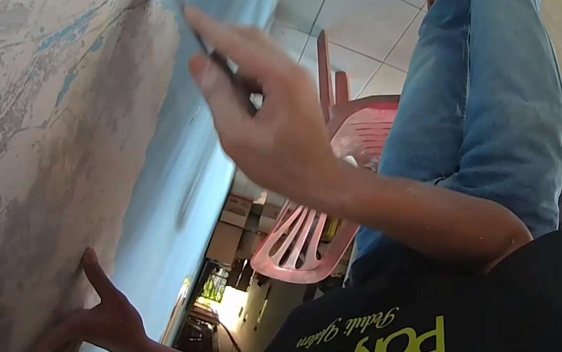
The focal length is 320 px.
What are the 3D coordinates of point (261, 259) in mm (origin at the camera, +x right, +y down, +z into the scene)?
(-47, 213, 798)

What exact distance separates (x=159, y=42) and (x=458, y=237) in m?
0.31

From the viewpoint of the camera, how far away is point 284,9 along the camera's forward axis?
1035mm

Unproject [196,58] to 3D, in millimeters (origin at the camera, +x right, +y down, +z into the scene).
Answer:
(-54, -75, 190)

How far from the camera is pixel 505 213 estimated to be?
0.24 meters

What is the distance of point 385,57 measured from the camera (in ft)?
3.71

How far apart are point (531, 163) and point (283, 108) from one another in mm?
303

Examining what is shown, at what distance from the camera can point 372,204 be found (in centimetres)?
21.5

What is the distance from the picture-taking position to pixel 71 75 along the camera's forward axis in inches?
5.88

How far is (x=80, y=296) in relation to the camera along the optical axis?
28.2cm

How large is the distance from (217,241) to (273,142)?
3550mm

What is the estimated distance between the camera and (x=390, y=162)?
1.567ft

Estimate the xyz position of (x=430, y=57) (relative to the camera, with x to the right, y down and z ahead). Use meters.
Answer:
(0.279, -0.205, 0.509)

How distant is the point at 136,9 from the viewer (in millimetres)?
188

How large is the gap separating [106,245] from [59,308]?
10.1 cm

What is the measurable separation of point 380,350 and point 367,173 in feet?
0.42

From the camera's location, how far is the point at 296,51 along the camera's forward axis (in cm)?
123.5
